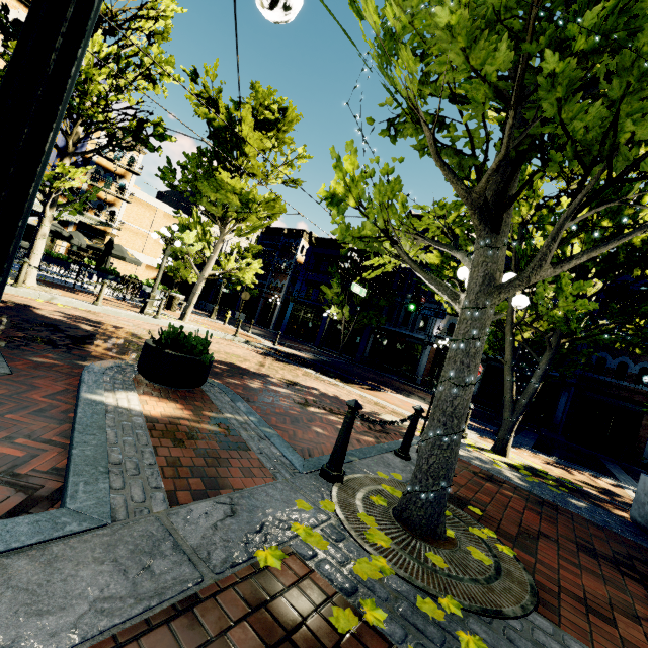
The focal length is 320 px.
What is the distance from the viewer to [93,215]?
2727cm

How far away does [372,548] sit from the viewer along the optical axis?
98.2 inches

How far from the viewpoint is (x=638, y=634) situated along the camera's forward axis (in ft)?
8.45

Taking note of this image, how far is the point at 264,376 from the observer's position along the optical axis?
877 centimetres

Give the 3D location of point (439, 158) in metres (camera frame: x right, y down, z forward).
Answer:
(0.99, -1.41, 2.76)

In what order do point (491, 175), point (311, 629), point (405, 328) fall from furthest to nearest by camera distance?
point (405, 328), point (491, 175), point (311, 629)

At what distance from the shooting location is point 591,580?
319 cm

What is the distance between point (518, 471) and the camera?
22.5 ft

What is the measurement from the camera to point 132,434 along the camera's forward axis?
3043mm

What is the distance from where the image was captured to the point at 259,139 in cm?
1244

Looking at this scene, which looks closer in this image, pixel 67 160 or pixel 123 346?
pixel 123 346

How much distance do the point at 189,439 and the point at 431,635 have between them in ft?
8.50

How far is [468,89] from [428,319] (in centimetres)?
2520

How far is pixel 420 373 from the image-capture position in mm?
25750

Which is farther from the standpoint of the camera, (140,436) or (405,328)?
(405,328)

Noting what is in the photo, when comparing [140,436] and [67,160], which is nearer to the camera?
[140,436]

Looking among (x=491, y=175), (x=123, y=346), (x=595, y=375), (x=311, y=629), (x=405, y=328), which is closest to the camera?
(x=311, y=629)

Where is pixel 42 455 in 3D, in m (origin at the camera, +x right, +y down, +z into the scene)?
(-2.23, 1.04, 2.56)

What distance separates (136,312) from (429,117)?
12604 millimetres

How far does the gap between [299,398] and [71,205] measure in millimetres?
11145

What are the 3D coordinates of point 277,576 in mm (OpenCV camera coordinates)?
(-280, 1534, 1968)

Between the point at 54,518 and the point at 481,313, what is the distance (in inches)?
136

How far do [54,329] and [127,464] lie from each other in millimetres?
5568
